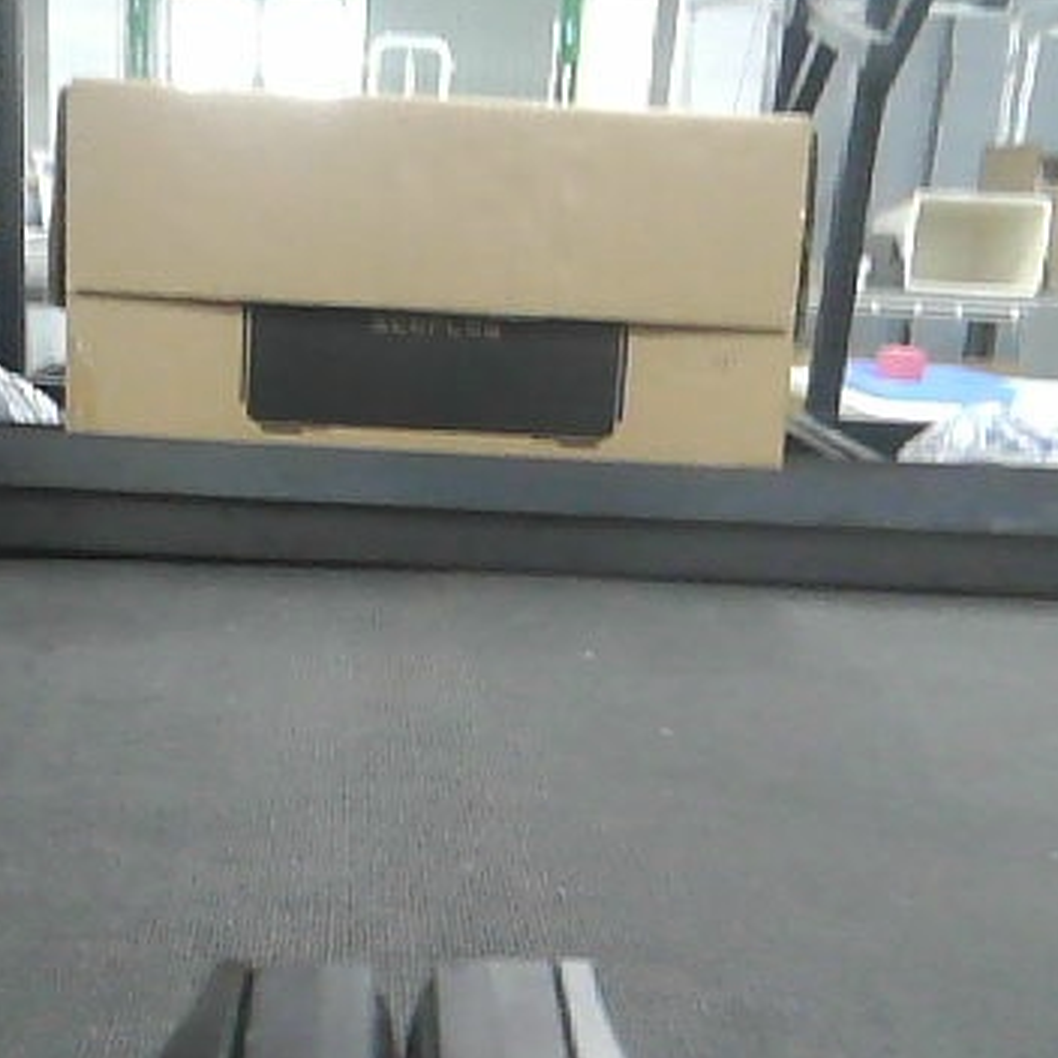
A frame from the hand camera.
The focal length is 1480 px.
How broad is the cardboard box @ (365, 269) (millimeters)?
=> Maybe 212 millimeters.
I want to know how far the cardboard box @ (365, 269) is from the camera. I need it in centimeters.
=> Somewhere near 90.9 centimeters.
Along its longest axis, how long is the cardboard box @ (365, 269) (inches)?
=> About 18.1 inches, I think.
